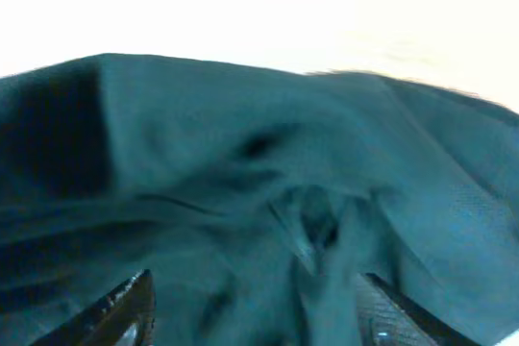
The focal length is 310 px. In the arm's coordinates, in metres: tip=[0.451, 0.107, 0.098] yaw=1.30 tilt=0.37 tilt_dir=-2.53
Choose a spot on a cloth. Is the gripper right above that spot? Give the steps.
Cloth: at (260, 182)
Spot straight below the gripper: (309, 201)
Offset right in the image: about -0.029 m
Offset up in the image: about 0.011 m
Image right, in the arm's axes = (cos(yaw), sin(yaw)) = (cos(1.30), sin(1.30)) = (0.267, 0.964)
Image up, in the arm's axes = (-sin(yaw), cos(yaw)) = (-0.964, 0.267)
Move = offset right * image right + offset up * image up = -0.029 * (0.267, 0.964) + 0.011 * (-0.964, 0.267) = (-0.018, -0.025) m
New position = tip + move = (0.451, 0.107) + (-0.018, -0.025) = (0.433, 0.082) m
Distance to move = sqrt((-0.018)^2 + (-0.025)^2) = 0.031 m
Lined up (within 0.02 m)? 0.031 >= 0.02, so no
